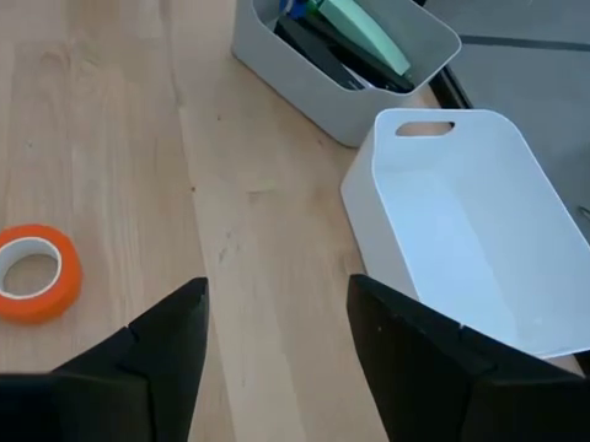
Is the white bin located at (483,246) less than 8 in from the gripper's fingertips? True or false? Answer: false
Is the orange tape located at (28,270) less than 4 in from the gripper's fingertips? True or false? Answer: false
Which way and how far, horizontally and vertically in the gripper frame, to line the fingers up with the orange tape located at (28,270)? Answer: left by 6.1 in; down by 2.8 in
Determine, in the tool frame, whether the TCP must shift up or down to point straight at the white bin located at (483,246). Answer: down
